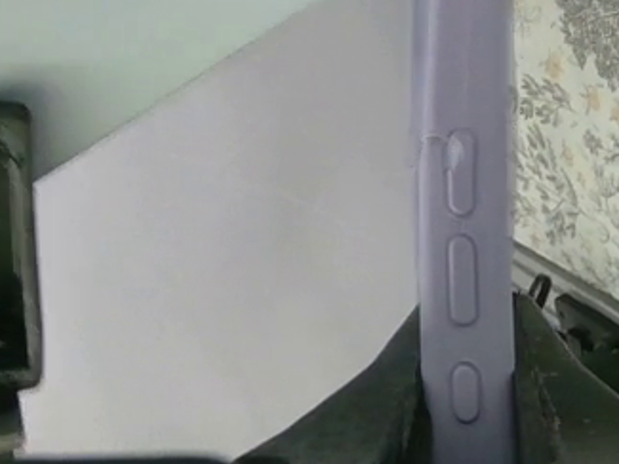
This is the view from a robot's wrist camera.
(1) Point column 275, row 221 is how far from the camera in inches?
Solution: about 31.1 inches
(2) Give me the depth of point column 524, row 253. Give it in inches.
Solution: about 27.1 inches
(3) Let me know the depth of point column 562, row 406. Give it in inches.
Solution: about 3.4 inches
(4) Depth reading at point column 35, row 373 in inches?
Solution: about 9.6 inches
